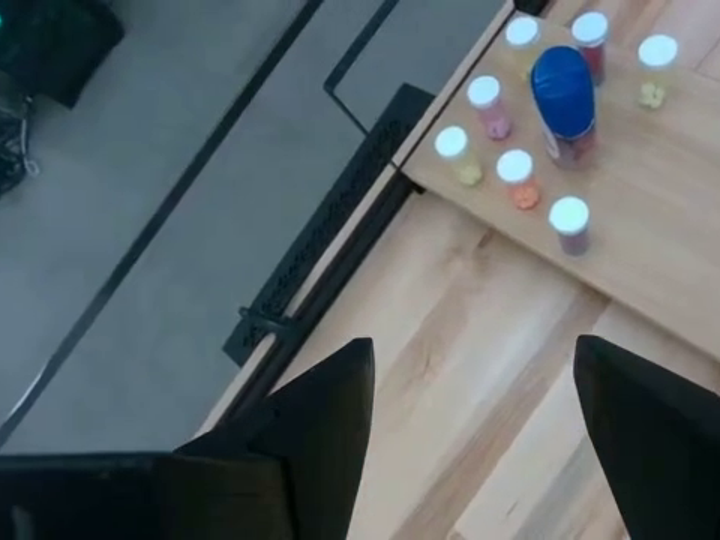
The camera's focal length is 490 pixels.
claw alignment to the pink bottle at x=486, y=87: Right 0.034 m / up 0.064 m
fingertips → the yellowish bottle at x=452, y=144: 0.300 m
